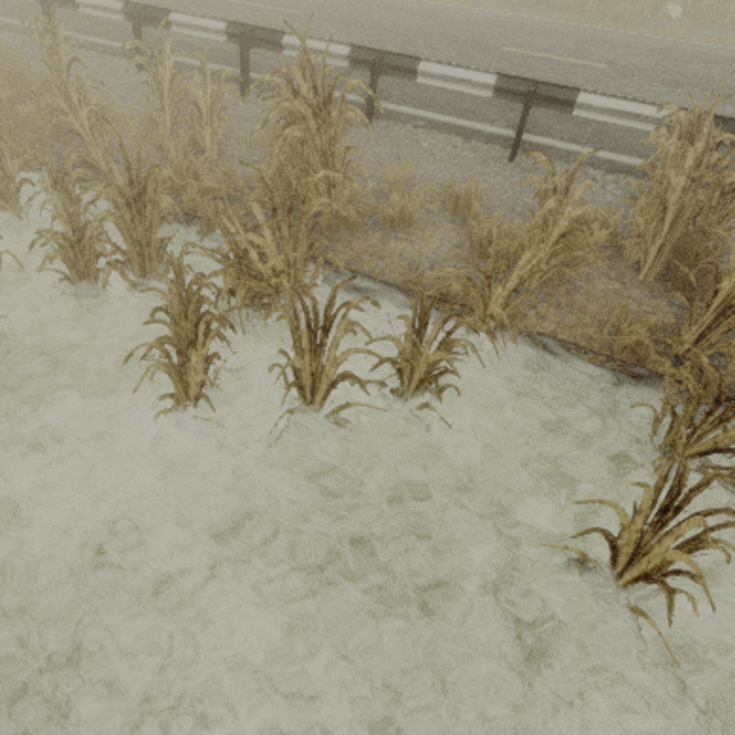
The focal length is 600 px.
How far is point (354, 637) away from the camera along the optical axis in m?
3.99

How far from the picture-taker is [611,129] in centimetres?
841

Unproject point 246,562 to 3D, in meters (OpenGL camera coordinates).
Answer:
(-0.86, -1.33, -4.22)

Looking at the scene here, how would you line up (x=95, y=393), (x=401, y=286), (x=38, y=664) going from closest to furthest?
(x=38, y=664) < (x=95, y=393) < (x=401, y=286)

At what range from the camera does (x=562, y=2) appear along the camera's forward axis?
15.4 meters

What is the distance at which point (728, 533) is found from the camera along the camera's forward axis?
5.00 meters

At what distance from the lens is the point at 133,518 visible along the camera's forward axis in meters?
4.32

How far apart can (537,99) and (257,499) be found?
5959 mm

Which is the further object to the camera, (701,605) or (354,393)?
(354,393)

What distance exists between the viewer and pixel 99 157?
6570 millimetres

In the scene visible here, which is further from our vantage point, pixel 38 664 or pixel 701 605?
pixel 701 605

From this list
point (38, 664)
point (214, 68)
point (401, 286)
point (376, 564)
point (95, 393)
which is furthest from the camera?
point (214, 68)

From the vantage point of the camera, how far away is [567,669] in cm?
408

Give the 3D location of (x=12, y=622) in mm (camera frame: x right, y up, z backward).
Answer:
(-2249, -1601, -3677)

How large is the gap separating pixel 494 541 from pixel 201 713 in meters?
2.29

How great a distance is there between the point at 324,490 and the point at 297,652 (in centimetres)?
122

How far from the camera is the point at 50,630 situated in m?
3.69

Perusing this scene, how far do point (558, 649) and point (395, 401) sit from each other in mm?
1960

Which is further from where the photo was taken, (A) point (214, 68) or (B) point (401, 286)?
(A) point (214, 68)

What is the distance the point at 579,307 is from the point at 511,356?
0.77m

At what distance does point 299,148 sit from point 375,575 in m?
3.90

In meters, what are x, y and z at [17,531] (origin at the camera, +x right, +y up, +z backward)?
(-2.49, -1.16, -4.10)

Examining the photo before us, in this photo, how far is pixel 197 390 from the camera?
4.47m
